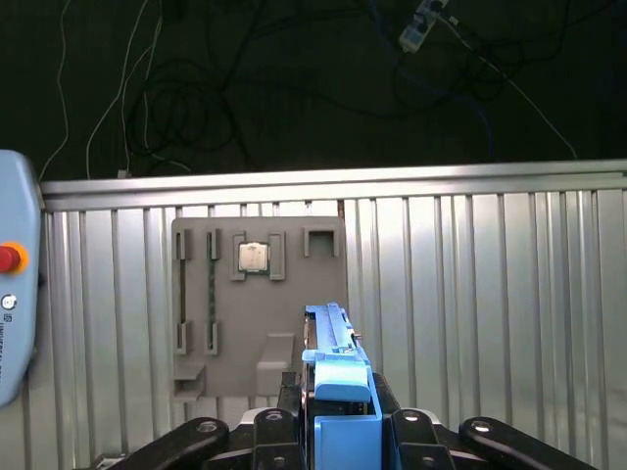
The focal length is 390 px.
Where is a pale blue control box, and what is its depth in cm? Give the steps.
Location: (16, 324)
Opposite edges: (20, 154), (20, 388)
Size in the image = 388 - 154 = 234 px
Actual size ~ 27.3 cm
Depth = focal length * actual size / size in the image = 390 * 27.3 / 234 = 45.5 cm
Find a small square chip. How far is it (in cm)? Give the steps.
Location: (255, 257)
Opposite edges: (253, 242), (253, 272)
Size in the image = 272 - 242 = 30 px
Actual size ~ 3.6 cm
Depth = focal length * actual size / size in the image = 390 * 3.6 / 30 = 46.8 cm
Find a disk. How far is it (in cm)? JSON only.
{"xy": [336, 343], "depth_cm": 15.5}
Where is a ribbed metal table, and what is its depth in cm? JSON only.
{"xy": [489, 295], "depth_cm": 48.1}
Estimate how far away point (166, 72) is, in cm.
131.8
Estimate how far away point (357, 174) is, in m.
0.478
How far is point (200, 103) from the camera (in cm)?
131.8
